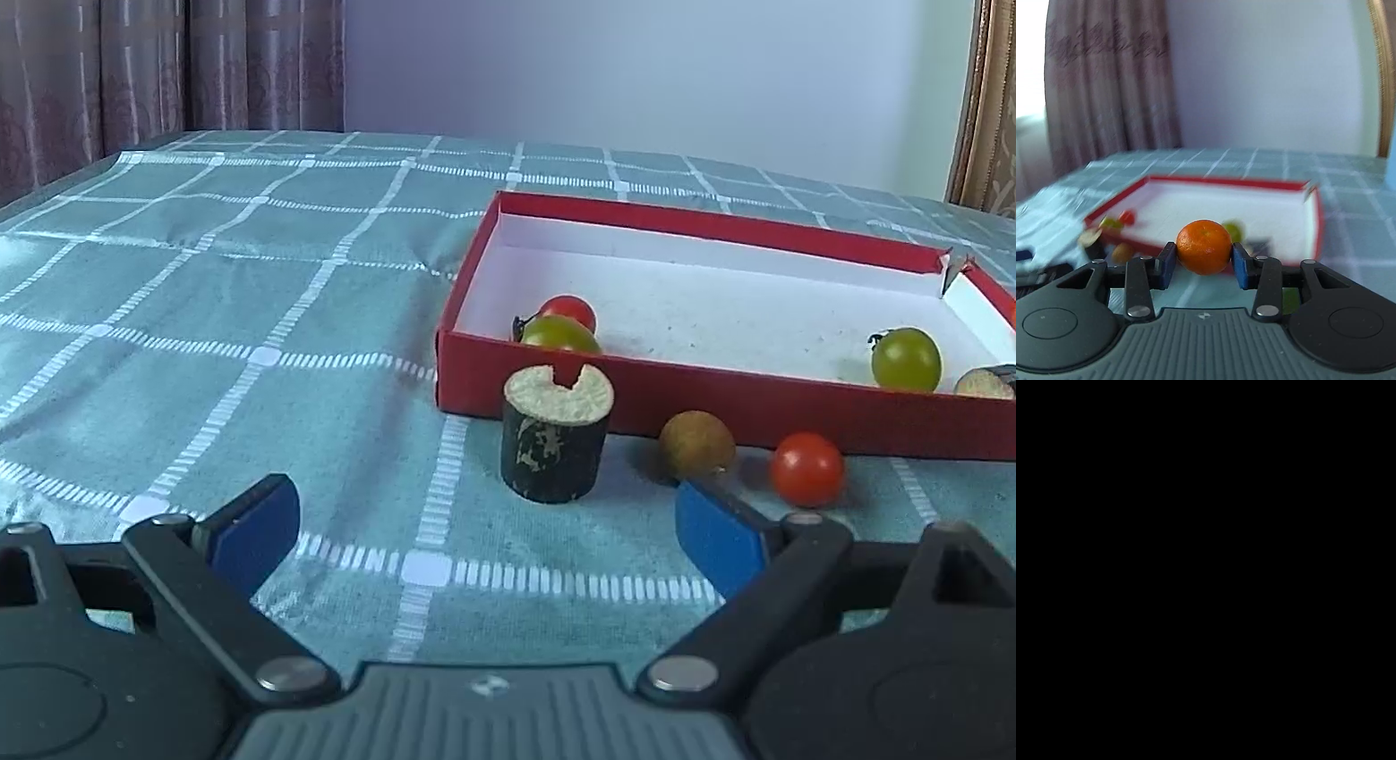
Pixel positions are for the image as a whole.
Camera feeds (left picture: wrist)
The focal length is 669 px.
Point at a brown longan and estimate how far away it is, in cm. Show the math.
Pixel: (696, 444)
Opposite edges: (658, 453), (733, 436)
Size in pixels = √((733 - 658)² + (453 - 436)²) = 77 px
Real size ≈ 2.6 cm
Depth = focal length × real size / size in pixels = 669 × 2.6 / 77 = 22.6 cm
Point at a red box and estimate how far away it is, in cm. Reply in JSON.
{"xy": [759, 414], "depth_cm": 22.7}
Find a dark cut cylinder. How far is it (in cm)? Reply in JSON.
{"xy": [555, 429], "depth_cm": 19.7}
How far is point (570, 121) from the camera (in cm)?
122.0
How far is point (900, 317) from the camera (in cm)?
35.2
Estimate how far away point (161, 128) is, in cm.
87.8
